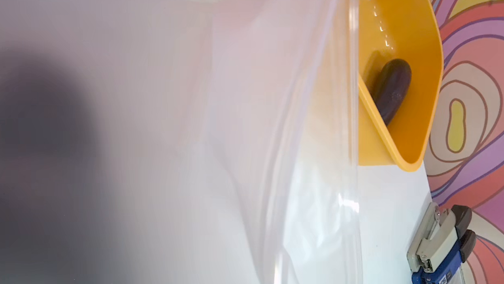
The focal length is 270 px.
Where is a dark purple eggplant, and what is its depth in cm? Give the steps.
Pixel: (394, 79)
Opposite edges: (374, 85), (404, 96)
Apparent size = sqrt((404 - 374)^2 + (96 - 85)^2) = 32 px
Actual size: about 4.0 cm
Depth = focal length * actual size / apparent size = 270 * 4.0 / 32 = 33.8 cm
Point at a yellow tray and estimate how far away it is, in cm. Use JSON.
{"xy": [397, 21], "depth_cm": 38.2}
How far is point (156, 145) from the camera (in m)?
0.17
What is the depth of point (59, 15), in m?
0.14
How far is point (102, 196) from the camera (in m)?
0.15
